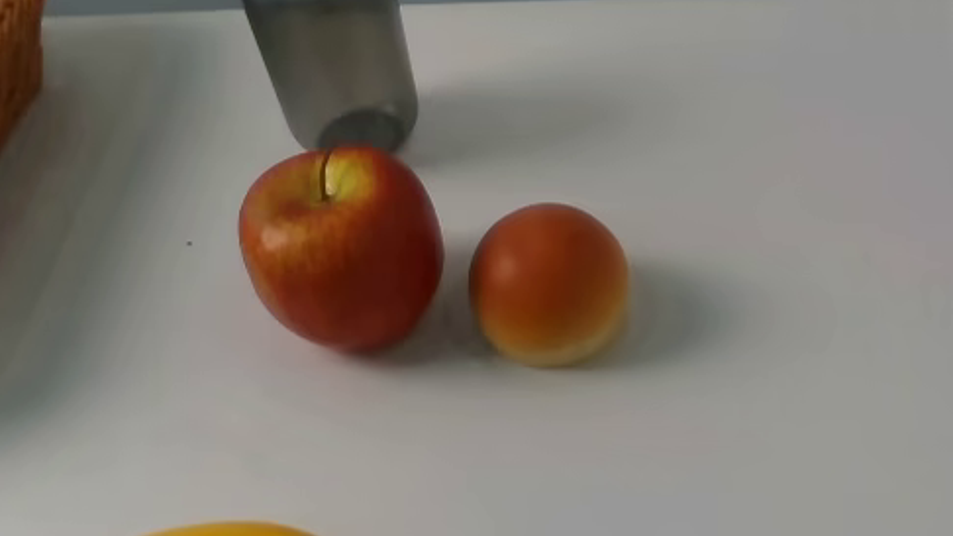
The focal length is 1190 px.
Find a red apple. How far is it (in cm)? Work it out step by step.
Position in the image: (342, 246)
Opposite edges: (326, 151), (359, 351)
Size in pixels = √((359 - 326)² + (351 - 151)²) = 203 px
Actual size ≈ 8.0 cm
Distance = focal length × actual size / size in pixels = 1190 × 8.0 / 203 = 46.9 cm
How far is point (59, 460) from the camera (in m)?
0.466
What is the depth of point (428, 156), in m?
0.572
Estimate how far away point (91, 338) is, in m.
0.507
